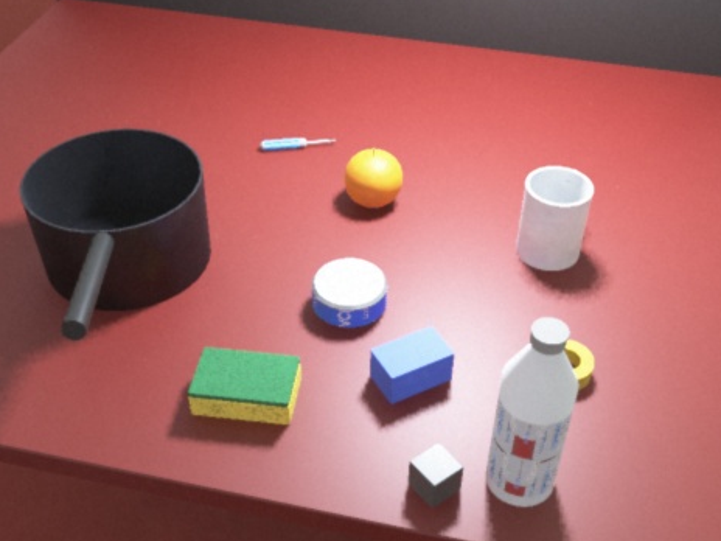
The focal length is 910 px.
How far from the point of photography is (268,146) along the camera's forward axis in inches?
49.60

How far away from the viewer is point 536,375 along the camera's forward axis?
0.733 metres

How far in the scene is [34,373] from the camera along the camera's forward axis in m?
0.950

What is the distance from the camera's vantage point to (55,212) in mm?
1095

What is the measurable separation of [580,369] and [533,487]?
0.561ft

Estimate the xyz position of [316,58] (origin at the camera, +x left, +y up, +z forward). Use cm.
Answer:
(7.1, 34.0, 147.1)

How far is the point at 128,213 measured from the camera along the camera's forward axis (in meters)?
1.152

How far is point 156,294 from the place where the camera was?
3.356 ft

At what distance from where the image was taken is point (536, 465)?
78.8 centimetres

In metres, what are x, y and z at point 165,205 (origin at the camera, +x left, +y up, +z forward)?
(0.248, 0.082, 1.158)

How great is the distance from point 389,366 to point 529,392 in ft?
0.661

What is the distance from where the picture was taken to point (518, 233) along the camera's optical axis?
1097mm

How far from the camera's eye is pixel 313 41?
1.515 meters

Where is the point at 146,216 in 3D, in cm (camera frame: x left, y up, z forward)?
(26.9, 6.7, 114.8)

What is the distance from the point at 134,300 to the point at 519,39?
79.8cm

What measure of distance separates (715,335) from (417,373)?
1.147 feet
